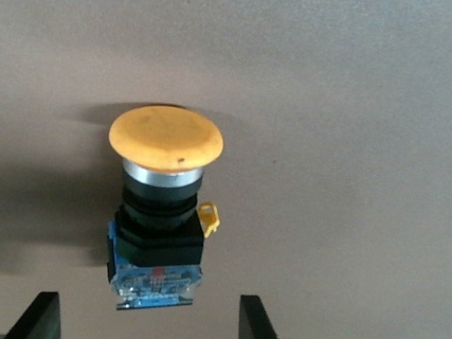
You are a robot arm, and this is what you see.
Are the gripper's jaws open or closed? The jaws are open, with a wide gap between them.
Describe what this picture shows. A push button switch with a yellow mushroom-shaped cap, a black and silver neck and a clear blue base lies on a plain greyish surface, with two dark gripper fingers at the bottom edge.
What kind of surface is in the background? A plain, greyish-beige surface
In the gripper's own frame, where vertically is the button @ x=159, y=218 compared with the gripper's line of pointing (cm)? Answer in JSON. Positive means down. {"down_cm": -4.7}
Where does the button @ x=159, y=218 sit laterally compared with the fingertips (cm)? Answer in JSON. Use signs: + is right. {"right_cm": 0.5}
